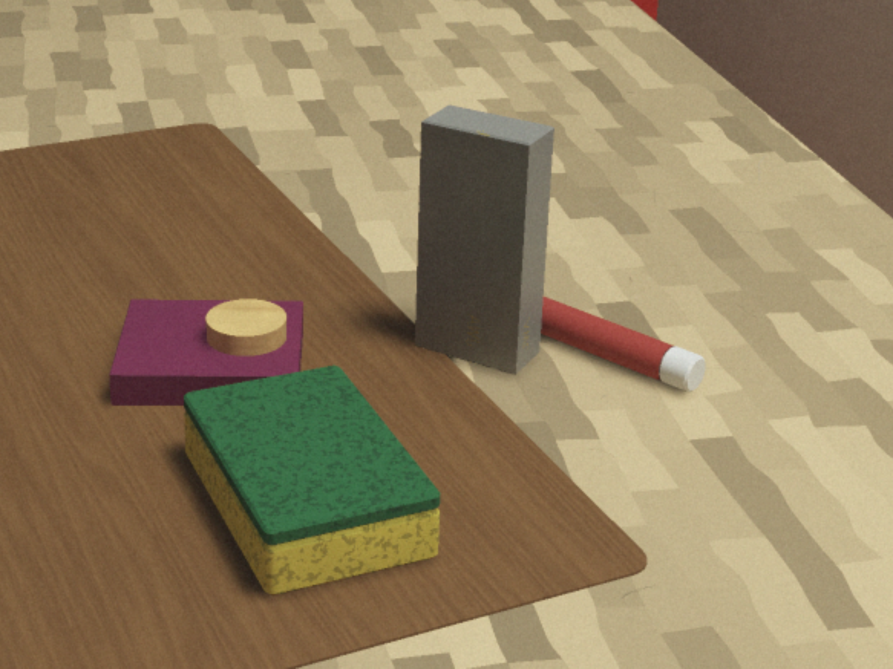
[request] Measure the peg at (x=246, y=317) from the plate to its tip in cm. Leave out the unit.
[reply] 0.9
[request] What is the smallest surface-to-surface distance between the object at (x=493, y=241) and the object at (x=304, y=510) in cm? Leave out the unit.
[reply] 6.9
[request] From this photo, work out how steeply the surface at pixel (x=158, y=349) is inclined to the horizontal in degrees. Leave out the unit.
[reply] 0
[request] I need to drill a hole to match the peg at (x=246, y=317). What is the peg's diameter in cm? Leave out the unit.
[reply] 3.2
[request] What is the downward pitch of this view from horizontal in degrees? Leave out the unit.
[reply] 28
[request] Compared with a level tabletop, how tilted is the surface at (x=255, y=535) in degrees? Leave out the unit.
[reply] 90
